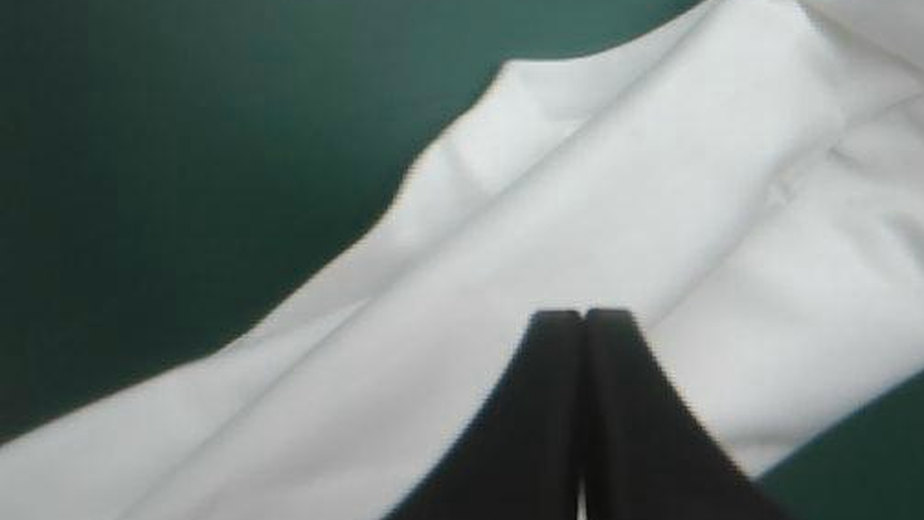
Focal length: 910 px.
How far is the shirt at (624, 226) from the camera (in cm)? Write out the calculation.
Physical size: about 12.5 cm
Edges: (502, 71), (798, 448)
Apparent size = sqrt((798 - 502)^2 + (448 - 71)^2) = 479 px
Distance from the camera = focal length * physical size / apparent size = 910 * 12.5 / 479 = 23.7 cm
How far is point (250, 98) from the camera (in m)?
0.21
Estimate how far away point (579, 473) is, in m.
0.10
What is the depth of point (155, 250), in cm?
20.4
